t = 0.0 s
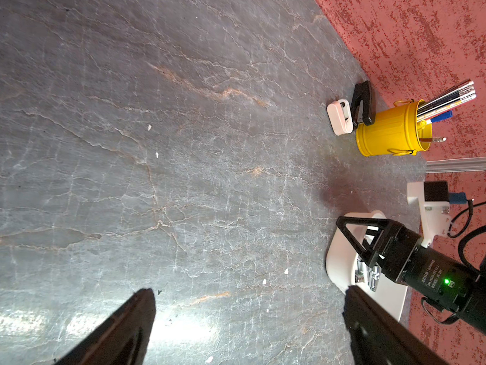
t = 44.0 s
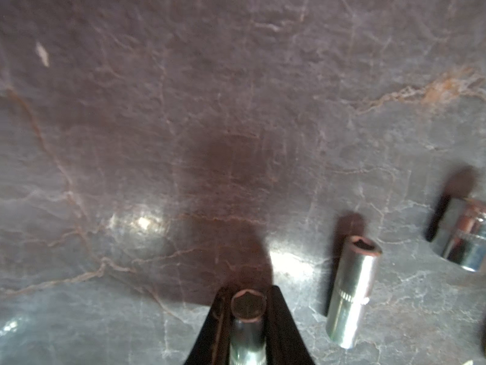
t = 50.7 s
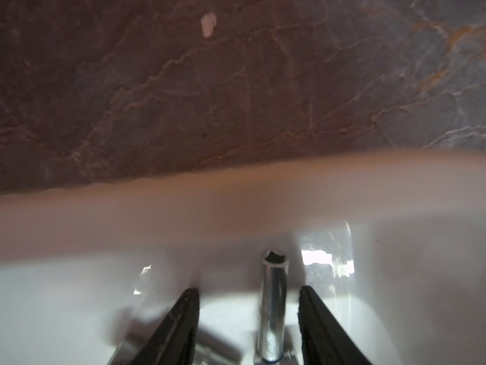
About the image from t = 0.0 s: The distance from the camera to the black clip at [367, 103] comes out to 43 centimeters.
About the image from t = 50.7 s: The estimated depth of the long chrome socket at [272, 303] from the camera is 9 centimeters.
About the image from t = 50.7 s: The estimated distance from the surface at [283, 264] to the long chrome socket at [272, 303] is 2 centimeters.
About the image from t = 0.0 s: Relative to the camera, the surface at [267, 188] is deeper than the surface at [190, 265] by 7 centimeters.
